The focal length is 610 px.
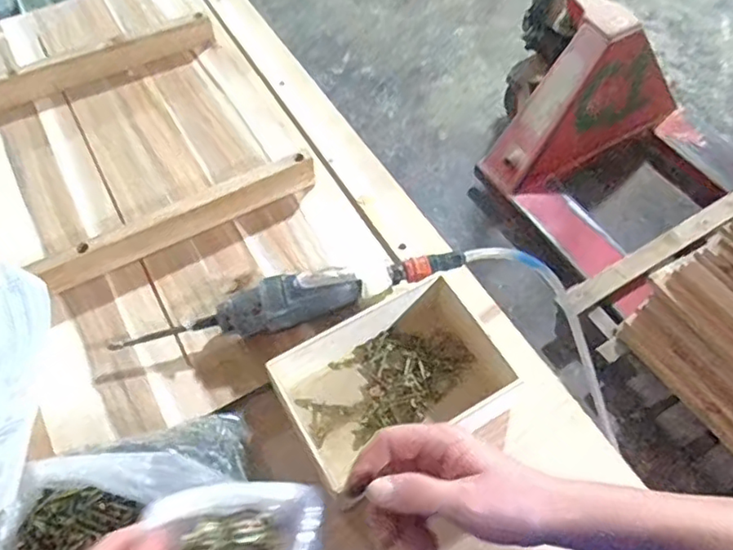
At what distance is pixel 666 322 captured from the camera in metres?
1.25

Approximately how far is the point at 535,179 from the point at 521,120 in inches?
6.45

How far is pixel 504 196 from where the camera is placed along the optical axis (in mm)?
1763

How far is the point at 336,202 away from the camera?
0.70 meters

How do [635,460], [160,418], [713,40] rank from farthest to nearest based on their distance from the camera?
1. [713,40]
2. [635,460]
3. [160,418]

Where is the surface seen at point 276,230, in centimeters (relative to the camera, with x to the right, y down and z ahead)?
(-10.1, -5.0, 68.4)

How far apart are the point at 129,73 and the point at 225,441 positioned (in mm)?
535

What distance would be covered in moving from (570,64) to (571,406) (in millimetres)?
1193

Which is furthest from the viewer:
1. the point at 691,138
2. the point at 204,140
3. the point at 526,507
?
the point at 691,138

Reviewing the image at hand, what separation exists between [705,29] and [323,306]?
2268mm

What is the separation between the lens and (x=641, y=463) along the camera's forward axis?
1331 millimetres

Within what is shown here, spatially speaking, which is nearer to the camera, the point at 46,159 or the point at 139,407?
the point at 139,407

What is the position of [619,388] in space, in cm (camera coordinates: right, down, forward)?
(56.0, 25.3, 135.7)

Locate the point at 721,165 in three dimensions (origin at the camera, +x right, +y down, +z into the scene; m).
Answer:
(1.021, -0.316, 1.762)

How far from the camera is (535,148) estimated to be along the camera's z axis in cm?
162.0

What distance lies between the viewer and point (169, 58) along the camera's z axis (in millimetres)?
836

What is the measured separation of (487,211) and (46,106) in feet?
4.09

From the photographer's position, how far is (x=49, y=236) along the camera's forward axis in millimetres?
680

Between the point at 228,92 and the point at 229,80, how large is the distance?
0.02 metres

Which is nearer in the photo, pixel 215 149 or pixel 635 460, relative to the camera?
pixel 215 149

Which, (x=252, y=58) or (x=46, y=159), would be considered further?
(x=252, y=58)

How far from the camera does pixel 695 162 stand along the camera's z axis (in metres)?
1.76

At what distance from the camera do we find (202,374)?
592mm
